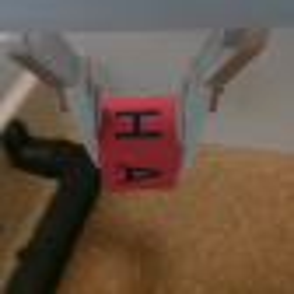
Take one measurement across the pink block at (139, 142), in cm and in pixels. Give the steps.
Physical span: about 3.7 cm
Opposite edges: (98, 146), (175, 140)
Span in the image = sqrt((175 - 98)^2 + (146 - 140)^2) = 77 px
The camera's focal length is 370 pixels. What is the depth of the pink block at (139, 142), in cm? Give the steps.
Distance = focal length * physical span / span in the image = 370 * 3.7 / 77 = 17.8 cm
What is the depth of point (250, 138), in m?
0.458
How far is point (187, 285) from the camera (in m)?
0.372
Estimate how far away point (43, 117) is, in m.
0.326
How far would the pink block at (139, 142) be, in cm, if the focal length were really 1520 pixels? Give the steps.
Distance = focal length * physical span / span in the image = 1520 * 3.7 / 77 = 73.0 cm
